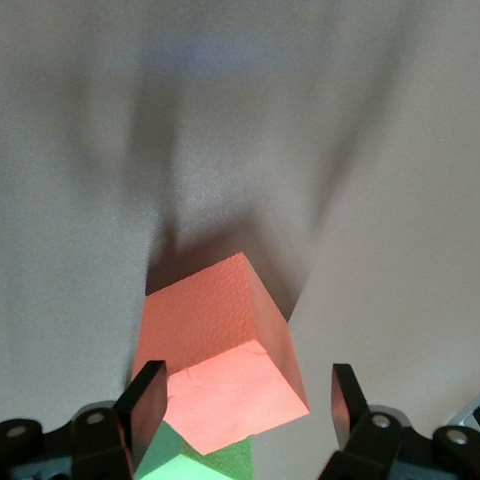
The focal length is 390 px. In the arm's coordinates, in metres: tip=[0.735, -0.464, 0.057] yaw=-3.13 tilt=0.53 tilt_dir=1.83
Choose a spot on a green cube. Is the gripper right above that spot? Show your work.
Green cube: pixel (200, 459)
Going straight down, the gripper lands at: (248, 390)
Gap right in the picture ≈ -0.029 m
Gap up in the picture ≈ -0.061 m
Picture right, in the arm's axes = (cos(yaw), sin(yaw)) = (cos(-3.13), sin(-3.13)) = (-1.000, -0.012)
Picture up, in the arm's axes = (-sin(yaw), cos(yaw)) = (0.012, -1.000)
Move = gap right × picture right + gap up × picture up = -0.029 × (-1.000, -0.012) + (-0.061) × (0.012, -1.000) = (0.028, 0.061) m
New position = tip + move = (0.735, -0.464) + (0.028, 0.061) = (0.763, -0.403) m
Length of the move = √(0.028² + 0.061²) = 0.067 m
Lined up (within 0.02 m)? 0.067 ≥ 0.02, so no
